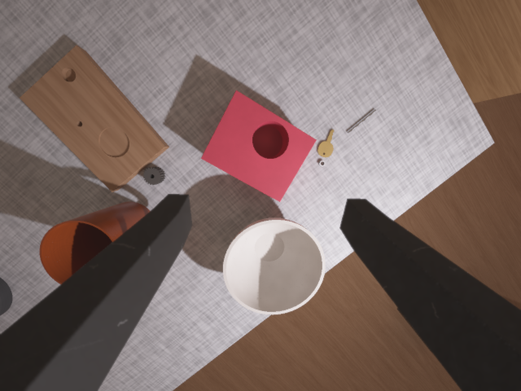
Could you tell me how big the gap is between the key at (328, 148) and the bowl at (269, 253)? roughly 12 centimeters
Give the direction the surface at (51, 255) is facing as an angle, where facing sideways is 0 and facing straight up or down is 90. roughly 2 deg
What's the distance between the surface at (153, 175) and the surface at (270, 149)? roughly 19 centimeters
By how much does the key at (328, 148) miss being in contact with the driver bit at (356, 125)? roughly 2 centimeters
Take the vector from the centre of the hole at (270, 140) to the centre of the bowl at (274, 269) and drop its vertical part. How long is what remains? roughly 18 centimeters
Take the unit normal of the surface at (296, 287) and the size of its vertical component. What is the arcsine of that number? roughly 23 deg
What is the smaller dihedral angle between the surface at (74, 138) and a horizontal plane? roughly 0 deg
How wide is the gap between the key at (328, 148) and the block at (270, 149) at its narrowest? roughly 2 centimeters
